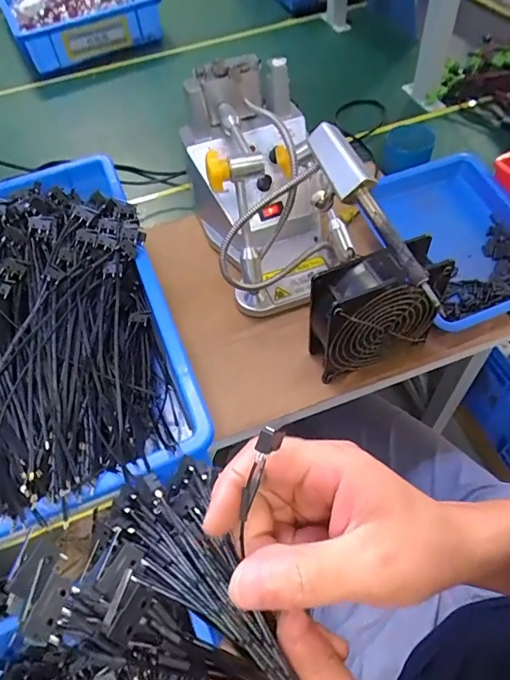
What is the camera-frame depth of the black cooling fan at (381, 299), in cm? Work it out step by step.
Edges: (309, 332), (455, 267)
Actual span across the view ~ 15.0 cm
Span in pixels = sqrt((455 - 309)**2 + (332 - 267)**2) = 160 px
Focal length ~ 470 px
Distance = focal length * actual span / span in pixels = 470 * 15.0 / 160 = 44.1 cm
